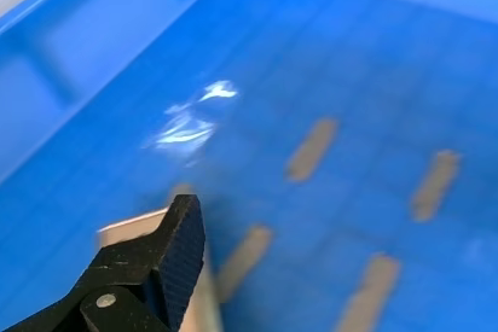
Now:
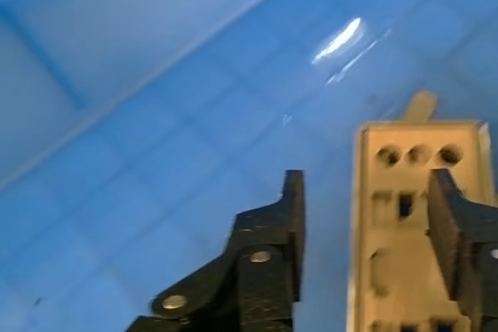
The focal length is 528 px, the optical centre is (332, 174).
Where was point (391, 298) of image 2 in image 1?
out of view
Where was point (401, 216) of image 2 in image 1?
hidden
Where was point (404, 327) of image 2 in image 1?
out of view
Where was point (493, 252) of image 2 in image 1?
on the gripper
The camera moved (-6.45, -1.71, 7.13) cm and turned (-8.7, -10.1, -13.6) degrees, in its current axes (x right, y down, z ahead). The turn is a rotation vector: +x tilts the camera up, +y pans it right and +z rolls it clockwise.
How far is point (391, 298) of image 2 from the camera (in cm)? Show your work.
In image 1: out of view, so can't triangulate
Depth ≈ 16.2 cm
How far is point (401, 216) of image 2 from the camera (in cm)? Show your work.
In image 1: hidden, so can't triangulate
Depth ≈ 17.6 cm
